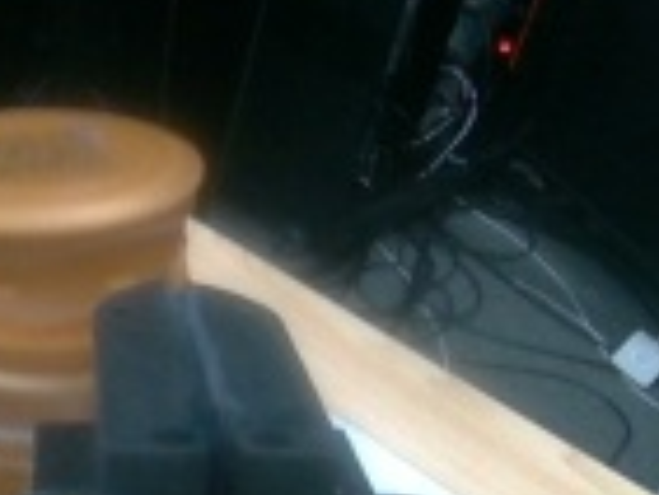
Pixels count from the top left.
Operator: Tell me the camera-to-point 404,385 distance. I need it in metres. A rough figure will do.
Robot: Roughly 0.5 meters.
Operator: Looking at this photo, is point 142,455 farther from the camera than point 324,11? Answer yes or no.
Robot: no
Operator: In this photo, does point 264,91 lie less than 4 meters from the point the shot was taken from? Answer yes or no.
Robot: yes
